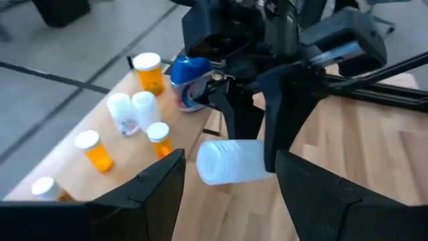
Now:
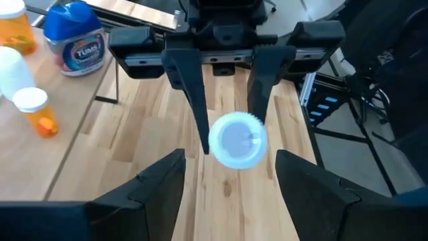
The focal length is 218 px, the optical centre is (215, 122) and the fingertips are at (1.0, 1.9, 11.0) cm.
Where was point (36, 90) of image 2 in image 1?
[161, 124]
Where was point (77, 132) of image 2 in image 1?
[187, 160]
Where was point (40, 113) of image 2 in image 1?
[163, 143]
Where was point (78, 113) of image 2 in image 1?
[189, 143]
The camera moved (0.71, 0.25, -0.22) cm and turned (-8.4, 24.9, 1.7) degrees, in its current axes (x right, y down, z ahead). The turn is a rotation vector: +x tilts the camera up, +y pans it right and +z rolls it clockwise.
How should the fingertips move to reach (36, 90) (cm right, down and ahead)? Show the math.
Same point in image 1: (161, 124)
Lens distortion: small
Without the rotation = (161, 124) rotated by (8.4, -24.9, -1.7) degrees = (38, 91)
Parallax in x = 38 - 36 = 2 px, too small to triangulate
Estimated depth ~ 21.9 cm
Right of the camera ~ -18.3 cm
Down from the camera ~ -3.3 cm
Offset = (right, down, depth) - fingertips = (-18.3, -3.3, 21.9) - (1.0, 1.9, 11.0) = (-19.3, -5.2, 10.9) cm
Between the fingers? no
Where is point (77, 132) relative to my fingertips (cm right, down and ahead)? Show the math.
Same point in image 1: (187, 160)
Lens distortion: small
Without the rotation = (187, 160) rotated by (8.4, -24.9, -1.7) degrees = (80, 133)
Parallax in x = 80 - 77 = 3 px, too small to triangulate
Estimated depth ~ 27.8 cm
Right of the camera ~ -17.8 cm
Down from the camera ~ 1.3 cm
Offset = (right, down, depth) - fingertips = (-17.8, 1.3, 27.8) - (1.0, 1.9, 11.0) = (-18.8, -0.6, 16.8) cm
Between the fingers? no
